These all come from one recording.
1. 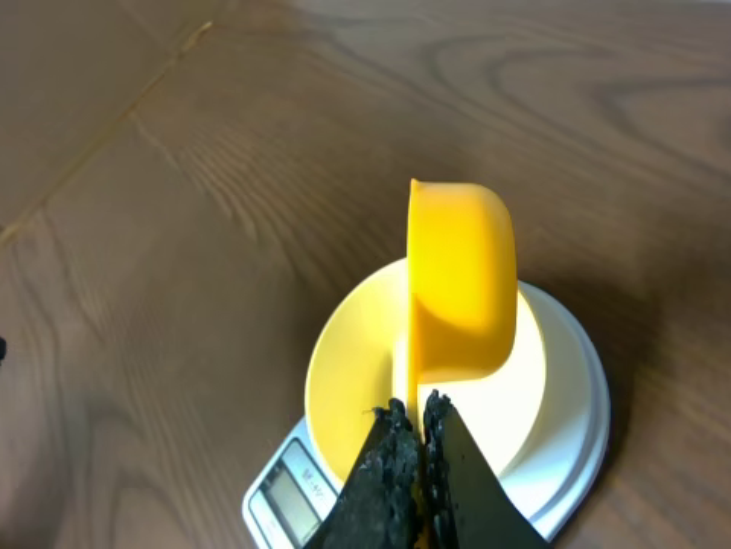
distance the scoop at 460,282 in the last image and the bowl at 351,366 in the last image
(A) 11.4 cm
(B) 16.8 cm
B
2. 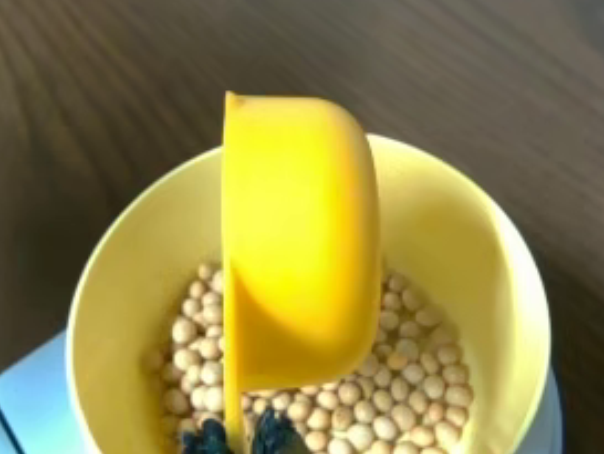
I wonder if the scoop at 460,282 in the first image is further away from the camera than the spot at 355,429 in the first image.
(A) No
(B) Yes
A
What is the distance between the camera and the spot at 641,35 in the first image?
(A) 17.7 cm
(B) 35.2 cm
B
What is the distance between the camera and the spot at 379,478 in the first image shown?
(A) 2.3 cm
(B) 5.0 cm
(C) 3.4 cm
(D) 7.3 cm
D
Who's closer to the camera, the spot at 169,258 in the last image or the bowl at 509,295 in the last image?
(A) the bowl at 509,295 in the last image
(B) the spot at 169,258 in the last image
A
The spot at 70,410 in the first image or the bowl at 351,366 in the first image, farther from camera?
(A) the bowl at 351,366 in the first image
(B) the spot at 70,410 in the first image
B
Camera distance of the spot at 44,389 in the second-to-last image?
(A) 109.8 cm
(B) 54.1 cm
B
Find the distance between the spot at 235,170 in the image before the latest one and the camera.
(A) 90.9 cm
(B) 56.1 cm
B
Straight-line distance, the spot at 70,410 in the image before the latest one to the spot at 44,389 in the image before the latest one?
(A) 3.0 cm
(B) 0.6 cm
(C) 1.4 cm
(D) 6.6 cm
D
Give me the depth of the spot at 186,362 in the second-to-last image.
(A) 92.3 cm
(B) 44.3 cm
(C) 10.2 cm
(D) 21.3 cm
B
